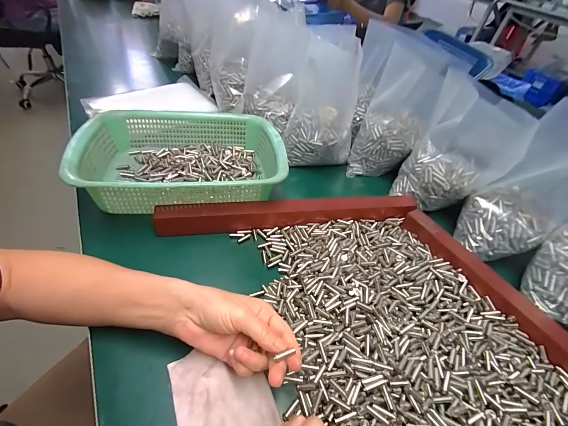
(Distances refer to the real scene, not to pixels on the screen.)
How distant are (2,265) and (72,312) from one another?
0.080 meters

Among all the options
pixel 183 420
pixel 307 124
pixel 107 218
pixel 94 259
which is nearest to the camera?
pixel 183 420

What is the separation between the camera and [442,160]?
1.476ft

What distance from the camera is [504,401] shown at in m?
0.284

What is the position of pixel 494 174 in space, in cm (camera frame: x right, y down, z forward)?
(29.8, -5.4, 40.0)

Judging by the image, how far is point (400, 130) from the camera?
51.3 cm

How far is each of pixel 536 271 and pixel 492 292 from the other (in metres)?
0.068

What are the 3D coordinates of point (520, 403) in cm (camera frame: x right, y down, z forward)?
(23.7, 19.2, 28.4)

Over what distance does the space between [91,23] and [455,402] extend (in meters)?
1.739

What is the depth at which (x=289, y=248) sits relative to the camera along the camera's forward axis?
1.334ft

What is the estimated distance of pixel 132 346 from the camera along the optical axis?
0.292 m

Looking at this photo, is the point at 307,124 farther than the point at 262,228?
Yes

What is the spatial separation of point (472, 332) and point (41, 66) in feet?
8.579

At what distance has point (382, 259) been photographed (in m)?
0.390

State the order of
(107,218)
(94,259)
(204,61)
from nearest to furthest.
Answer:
(94,259), (107,218), (204,61)

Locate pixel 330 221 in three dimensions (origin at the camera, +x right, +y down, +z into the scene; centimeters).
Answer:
(7.3, 1.2, 44.1)

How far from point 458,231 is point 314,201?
0.230m

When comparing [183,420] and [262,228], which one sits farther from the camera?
[262,228]

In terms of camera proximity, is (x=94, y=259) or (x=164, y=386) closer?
(x=164, y=386)

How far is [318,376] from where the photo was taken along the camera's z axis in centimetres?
27.8

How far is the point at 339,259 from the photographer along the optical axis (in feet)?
1.256

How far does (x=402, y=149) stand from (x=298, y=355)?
1.311 feet

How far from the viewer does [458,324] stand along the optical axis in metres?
0.340
